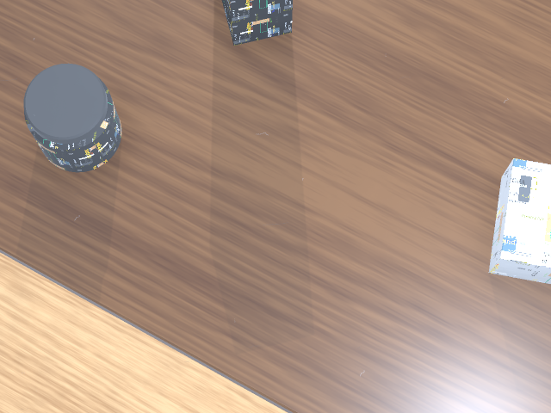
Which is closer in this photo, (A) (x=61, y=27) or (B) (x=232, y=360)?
(B) (x=232, y=360)

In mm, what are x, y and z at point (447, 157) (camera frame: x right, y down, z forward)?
(179, -51, 1126)

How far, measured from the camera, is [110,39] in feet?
3.822

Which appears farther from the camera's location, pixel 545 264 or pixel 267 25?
pixel 267 25

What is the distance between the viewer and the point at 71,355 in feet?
6.403

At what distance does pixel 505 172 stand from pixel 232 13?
12.60 inches

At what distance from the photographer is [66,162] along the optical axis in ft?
3.562

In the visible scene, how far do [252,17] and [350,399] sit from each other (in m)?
0.398

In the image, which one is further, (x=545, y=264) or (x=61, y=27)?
(x=61, y=27)

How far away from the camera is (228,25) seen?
116.5 centimetres

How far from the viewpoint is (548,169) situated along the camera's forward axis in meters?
1.059

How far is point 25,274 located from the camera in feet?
6.544

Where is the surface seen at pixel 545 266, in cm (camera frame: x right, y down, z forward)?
(25.7, 5.7, 103.1)

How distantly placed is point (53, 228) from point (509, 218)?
1.494ft

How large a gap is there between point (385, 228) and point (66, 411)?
1.010 m

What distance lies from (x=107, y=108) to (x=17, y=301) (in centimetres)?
101.3

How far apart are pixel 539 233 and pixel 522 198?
0.038m

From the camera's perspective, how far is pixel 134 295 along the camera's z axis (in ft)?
3.556

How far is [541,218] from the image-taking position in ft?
3.425

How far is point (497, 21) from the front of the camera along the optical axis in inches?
46.12

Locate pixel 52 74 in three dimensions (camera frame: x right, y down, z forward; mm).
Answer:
(-217, -128, 1050)
